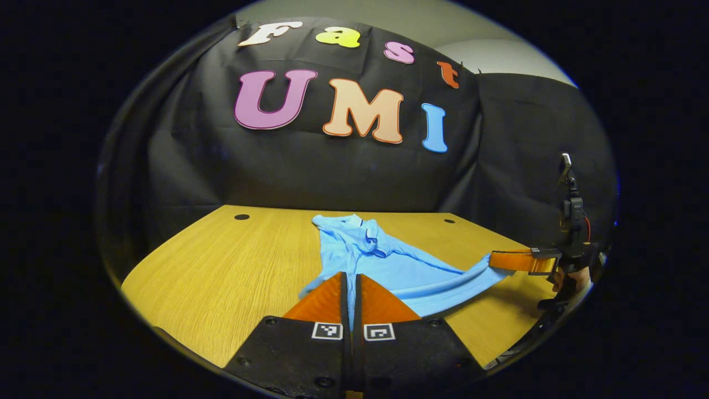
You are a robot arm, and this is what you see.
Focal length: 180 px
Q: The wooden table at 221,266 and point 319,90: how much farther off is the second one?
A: 32.0 cm
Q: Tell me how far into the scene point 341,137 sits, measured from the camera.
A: 63.7 cm
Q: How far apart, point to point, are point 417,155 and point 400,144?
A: 9.8 cm
